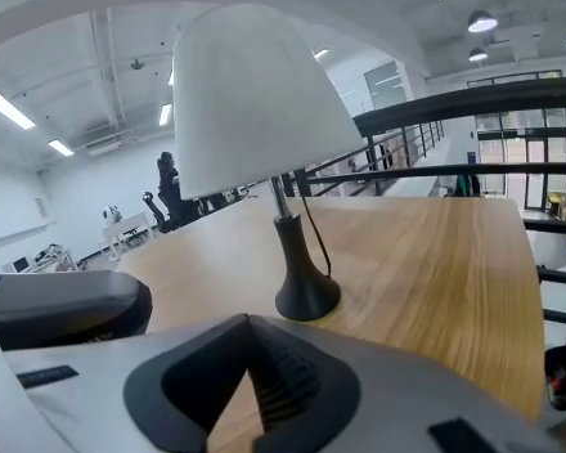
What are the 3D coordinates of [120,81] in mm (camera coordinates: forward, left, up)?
(2379, 3088, 2830)

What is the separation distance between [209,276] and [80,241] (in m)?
5.732

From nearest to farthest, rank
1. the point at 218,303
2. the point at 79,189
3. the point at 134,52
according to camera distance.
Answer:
the point at 218,303 → the point at 134,52 → the point at 79,189

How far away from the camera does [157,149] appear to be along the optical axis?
4.427 meters

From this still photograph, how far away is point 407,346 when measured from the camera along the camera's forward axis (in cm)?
17.2

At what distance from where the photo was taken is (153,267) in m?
0.538

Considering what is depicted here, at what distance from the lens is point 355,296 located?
0.865 ft

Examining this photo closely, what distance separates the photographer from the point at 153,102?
360.0 cm

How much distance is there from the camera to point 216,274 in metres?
0.420

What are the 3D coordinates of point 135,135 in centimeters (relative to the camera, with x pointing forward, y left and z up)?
(395.1, 388.4, 241.8)

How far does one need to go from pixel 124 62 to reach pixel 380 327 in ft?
14.671

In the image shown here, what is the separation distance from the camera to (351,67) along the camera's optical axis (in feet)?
13.754

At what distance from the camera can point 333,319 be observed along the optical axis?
0.782 feet

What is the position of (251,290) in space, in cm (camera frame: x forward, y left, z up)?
(34.1, 5.5, -11.6)

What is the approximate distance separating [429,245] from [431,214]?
0.403 ft

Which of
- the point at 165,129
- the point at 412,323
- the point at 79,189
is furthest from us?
the point at 165,129

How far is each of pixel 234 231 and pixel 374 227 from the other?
453 mm

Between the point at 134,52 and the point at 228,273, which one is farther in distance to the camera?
the point at 134,52

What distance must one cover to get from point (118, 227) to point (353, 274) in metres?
4.718

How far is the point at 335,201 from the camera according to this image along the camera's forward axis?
0.661 meters

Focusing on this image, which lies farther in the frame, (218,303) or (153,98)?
(153,98)

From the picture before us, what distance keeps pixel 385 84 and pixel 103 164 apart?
7.797 meters

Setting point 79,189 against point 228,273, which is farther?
point 79,189
